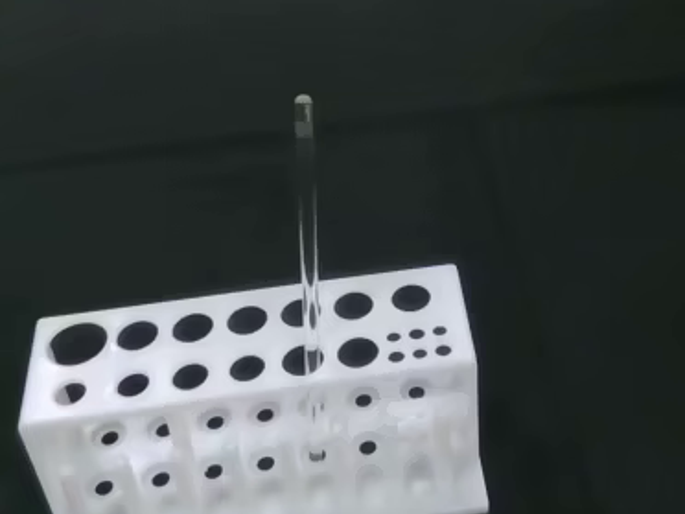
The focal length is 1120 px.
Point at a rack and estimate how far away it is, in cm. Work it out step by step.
Position in the image: (247, 398)
Edges: (18, 423), (477, 387)
Size in the image = √((477 - 18)² + (423 - 387)²) = 460 px
Real size ≈ 22.8 cm
Depth = focal length × real size / size in the image = 1120 × 22.8 / 460 = 55.5 cm
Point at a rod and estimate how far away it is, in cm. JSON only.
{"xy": [304, 242], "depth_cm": 55.2}
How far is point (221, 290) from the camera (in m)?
0.739
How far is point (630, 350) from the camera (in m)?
0.697
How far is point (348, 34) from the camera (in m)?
0.970
